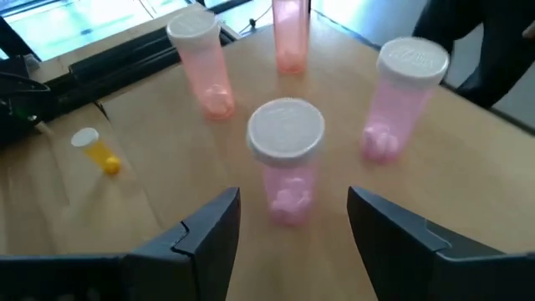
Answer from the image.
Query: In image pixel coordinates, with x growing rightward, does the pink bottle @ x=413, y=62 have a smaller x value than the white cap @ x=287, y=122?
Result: no
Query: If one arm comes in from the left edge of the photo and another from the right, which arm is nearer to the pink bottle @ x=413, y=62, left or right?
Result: right
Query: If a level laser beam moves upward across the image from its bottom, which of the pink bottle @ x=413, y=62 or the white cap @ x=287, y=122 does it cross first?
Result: the white cap
